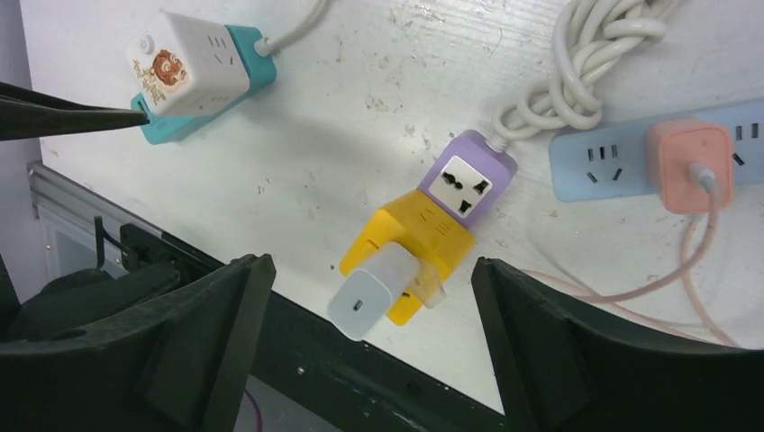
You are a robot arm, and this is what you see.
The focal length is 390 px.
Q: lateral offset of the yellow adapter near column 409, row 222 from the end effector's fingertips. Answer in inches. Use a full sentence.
Laterally, the yellow adapter near column 409, row 222 lies away from the gripper tips by 0.9 in to the right.
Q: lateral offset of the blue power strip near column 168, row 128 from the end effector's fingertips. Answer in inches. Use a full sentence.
Laterally, the blue power strip near column 168, row 128 lies away from the gripper tips by 7.9 in to the left.
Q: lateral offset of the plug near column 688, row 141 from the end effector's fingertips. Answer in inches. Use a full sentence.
Laterally, the plug near column 688, row 141 lies away from the gripper tips by 5.8 in to the right.
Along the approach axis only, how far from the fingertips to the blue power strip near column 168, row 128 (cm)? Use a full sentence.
The blue power strip near column 168, row 128 lies ahead of the gripper tips, along the gripper axis, by 22.3 cm.
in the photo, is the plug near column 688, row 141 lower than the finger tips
No.
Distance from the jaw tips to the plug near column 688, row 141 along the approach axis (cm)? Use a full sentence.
The plug near column 688, row 141 lies ahead of the gripper tips, along the gripper axis, by 6.0 cm.
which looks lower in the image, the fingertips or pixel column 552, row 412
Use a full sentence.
In the image, pixel column 552, row 412 appears lower than the fingertips.
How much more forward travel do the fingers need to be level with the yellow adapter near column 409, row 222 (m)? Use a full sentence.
The yellow adapter near column 409, row 222 lies ahead of the gripper tips, along the gripper axis, by 0.069 m.
